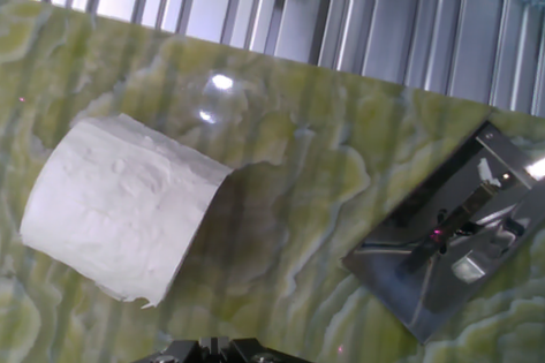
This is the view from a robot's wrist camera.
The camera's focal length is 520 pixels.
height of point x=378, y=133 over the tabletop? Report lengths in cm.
0.0

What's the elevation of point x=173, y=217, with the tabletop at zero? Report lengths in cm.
9.7

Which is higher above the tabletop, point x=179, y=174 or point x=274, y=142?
point x=179, y=174

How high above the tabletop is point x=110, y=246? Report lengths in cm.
9.4

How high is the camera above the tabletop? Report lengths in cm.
43.7

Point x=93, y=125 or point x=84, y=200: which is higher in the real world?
point x=84, y=200

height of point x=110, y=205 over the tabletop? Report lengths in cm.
10.0

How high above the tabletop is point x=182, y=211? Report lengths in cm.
9.6

